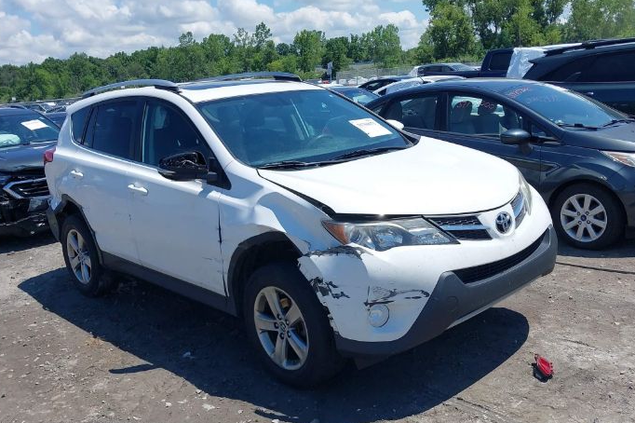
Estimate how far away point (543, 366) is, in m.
4.070
